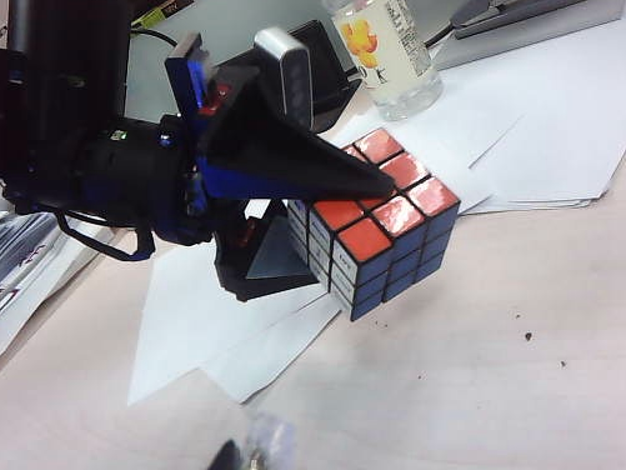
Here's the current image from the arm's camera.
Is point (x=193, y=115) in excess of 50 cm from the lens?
no
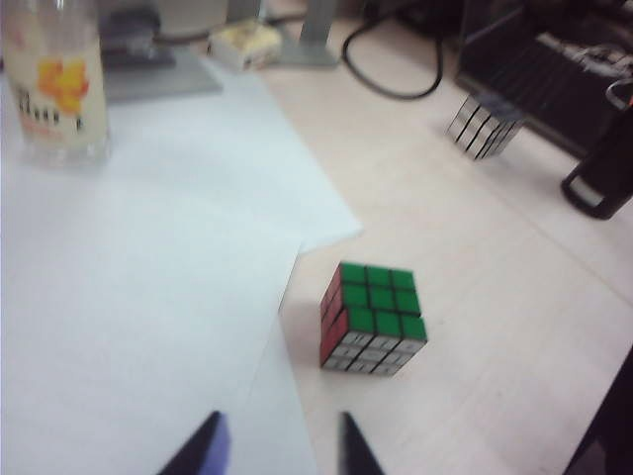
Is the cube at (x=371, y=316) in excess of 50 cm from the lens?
no
